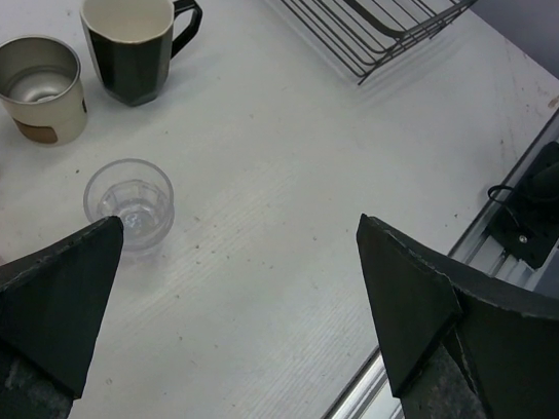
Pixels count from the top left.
- In the real world, how wide is the metal cup seen at 31,70 (cm)?
- 7.6 cm
- Please tell me the depth of the metal cup seen at 31,70 as seen from the camera. Report lengths in cm.
- 38.7 cm
- distance camera the dark handled mug seen at 126,15
Report lengths in cm.
- 38.0 cm
